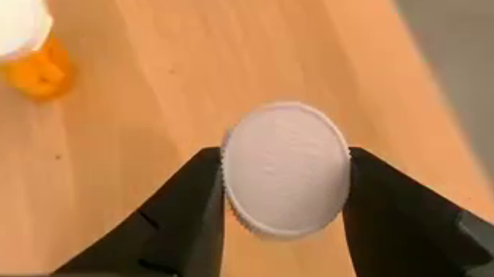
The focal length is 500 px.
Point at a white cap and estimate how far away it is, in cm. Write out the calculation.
Pixel: (286, 152)
Endpoints: (286, 103), (286, 237)
Span in pixels = 237 − 103 = 134 px
Real span ≈ 2.7 cm
Distance = focal length × real span / span in pixels = 500 × 2.7 / 134 = 10.1 cm
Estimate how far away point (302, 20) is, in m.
0.215
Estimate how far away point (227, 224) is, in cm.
19.0
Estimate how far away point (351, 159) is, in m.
0.099
